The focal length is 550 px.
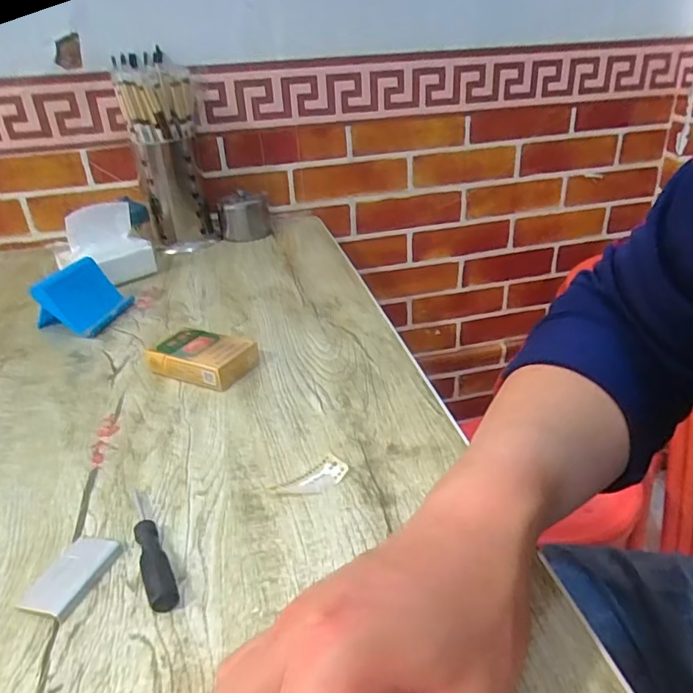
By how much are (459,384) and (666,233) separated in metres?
0.995

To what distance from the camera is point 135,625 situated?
0.284 meters

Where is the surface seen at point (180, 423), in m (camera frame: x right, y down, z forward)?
(-0.132, 0.062, 0.439)

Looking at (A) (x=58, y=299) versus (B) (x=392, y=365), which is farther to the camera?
(A) (x=58, y=299)

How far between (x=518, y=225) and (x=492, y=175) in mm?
126

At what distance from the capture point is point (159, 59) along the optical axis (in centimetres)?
78.2

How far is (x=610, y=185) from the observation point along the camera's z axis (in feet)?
3.717

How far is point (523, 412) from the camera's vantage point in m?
0.293

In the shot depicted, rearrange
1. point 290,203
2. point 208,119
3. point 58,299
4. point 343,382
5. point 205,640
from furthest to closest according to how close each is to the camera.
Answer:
point 290,203 > point 208,119 > point 58,299 > point 343,382 > point 205,640

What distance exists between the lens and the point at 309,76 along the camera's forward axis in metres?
0.870

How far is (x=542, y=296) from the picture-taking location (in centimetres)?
123.2

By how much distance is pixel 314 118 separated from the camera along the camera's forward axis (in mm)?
902

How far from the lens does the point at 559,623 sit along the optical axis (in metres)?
0.267

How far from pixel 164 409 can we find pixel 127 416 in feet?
0.098

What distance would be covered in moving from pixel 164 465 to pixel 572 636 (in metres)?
0.278

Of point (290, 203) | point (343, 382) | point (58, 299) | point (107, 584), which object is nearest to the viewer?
point (107, 584)

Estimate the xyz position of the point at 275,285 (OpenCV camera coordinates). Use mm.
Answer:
(-87, -76, 680)

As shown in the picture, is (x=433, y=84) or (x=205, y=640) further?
(x=433, y=84)

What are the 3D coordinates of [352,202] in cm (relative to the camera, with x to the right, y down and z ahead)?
(1.0, -26.3, 101.2)

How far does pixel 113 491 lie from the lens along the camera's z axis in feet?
1.232

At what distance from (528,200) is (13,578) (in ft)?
3.479

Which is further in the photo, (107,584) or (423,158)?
(423,158)

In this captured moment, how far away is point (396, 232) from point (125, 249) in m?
0.522
